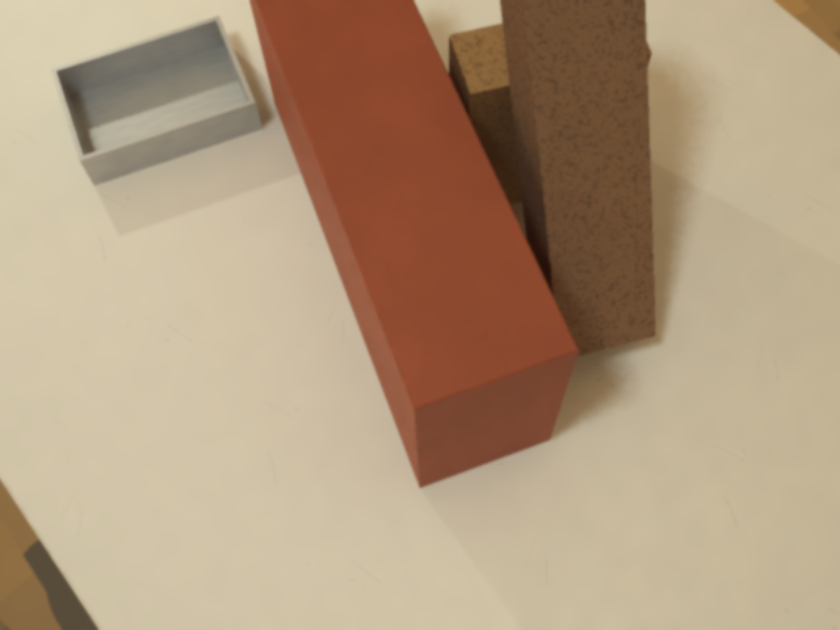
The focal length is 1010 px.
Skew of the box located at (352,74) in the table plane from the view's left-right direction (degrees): 70
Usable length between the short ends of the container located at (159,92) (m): 0.099
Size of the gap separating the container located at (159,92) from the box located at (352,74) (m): 0.012
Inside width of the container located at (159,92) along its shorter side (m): 0.064
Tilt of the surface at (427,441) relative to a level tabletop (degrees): 90
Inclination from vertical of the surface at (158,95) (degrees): 90
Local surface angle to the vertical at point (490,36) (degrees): 90
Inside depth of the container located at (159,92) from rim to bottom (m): 0.024
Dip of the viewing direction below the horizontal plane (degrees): 65
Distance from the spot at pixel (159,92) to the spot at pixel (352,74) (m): 0.195
